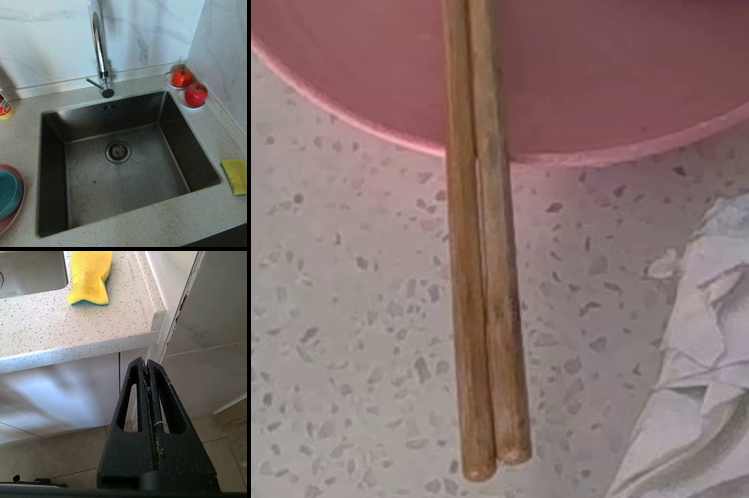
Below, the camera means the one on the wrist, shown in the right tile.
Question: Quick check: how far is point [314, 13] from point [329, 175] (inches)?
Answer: roughly 1.7 inches

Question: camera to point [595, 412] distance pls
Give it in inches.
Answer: roughly 9.8 inches

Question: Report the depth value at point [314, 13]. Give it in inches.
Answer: roughly 11.0 inches

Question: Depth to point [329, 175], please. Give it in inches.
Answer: roughly 11.3 inches

